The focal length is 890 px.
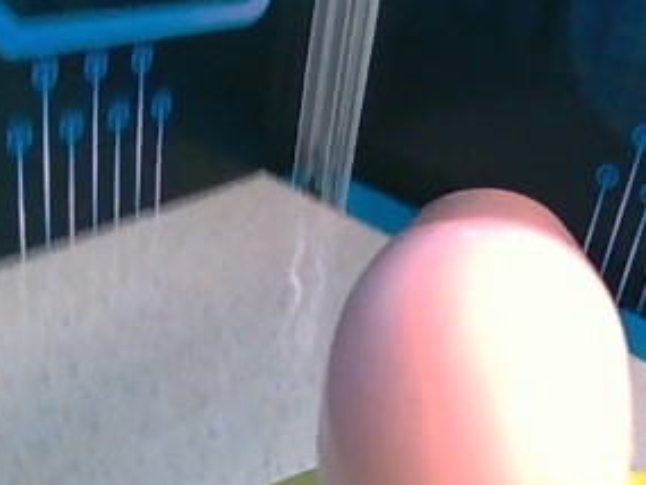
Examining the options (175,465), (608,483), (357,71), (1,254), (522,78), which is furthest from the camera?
(357,71)

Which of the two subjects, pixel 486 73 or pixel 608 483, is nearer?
pixel 608 483

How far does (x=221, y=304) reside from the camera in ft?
1.95

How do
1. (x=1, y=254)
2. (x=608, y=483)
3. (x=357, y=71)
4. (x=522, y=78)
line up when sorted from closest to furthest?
(x=608, y=483), (x=1, y=254), (x=522, y=78), (x=357, y=71)

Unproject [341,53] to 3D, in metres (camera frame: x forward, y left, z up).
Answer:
(0.740, -0.016, 0.159)

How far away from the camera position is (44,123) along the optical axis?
0.59 m

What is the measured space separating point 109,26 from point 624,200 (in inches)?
14.92

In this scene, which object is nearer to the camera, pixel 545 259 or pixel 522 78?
pixel 545 259

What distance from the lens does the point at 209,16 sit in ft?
2.14

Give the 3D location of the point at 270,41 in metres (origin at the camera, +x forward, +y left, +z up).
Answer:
(0.709, 0.040, 0.160)

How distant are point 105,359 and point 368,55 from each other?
34.5 cm

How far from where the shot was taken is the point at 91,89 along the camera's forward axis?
60.2cm

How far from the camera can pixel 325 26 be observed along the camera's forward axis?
0.73 meters

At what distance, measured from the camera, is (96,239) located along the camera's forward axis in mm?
649

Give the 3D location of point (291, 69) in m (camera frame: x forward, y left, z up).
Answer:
(0.741, 0.025, 0.145)

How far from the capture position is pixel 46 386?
507 mm

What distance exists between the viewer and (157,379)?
20.55 inches

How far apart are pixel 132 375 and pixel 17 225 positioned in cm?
14.7

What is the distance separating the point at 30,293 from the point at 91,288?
1.41 inches

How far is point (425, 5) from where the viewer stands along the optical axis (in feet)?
2.29

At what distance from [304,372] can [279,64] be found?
0.29 metres

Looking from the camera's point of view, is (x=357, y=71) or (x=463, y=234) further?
(x=357, y=71)

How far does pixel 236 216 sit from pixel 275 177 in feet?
0.27
